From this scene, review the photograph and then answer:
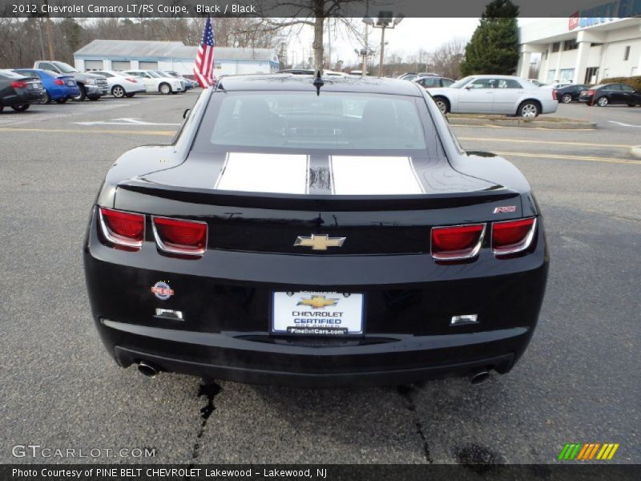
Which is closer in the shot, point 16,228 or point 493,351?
point 493,351

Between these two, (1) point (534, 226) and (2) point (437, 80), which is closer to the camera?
(1) point (534, 226)

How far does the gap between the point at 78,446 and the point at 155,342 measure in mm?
577

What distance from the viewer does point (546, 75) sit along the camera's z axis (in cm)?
5275

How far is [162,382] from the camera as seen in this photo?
249 cm

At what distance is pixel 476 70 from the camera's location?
4991 cm

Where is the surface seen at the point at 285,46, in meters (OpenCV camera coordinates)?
(-1.74, -9.65, 24.91)

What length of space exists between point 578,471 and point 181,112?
18287 millimetres

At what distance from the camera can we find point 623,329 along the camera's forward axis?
3.14 meters

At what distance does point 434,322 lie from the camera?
1.93 m

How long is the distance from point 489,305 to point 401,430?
2.32 ft

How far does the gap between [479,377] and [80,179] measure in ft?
21.1

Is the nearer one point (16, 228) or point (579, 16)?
point (16, 228)

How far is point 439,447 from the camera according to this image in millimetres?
2113

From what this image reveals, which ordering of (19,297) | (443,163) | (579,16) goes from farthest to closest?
(579,16) > (19,297) > (443,163)

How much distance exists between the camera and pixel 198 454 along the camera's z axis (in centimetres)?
204

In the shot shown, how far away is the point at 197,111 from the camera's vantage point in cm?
276

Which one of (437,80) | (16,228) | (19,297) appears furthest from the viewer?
(437,80)

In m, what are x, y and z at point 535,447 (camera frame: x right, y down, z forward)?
(0.92, 0.88, 2.13)

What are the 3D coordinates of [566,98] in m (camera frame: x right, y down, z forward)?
(17.50, -10.13, 35.56)

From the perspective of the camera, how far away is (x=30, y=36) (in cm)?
5569

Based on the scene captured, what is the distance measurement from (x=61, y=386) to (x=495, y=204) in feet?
7.17

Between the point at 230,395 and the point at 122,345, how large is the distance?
2.09 feet
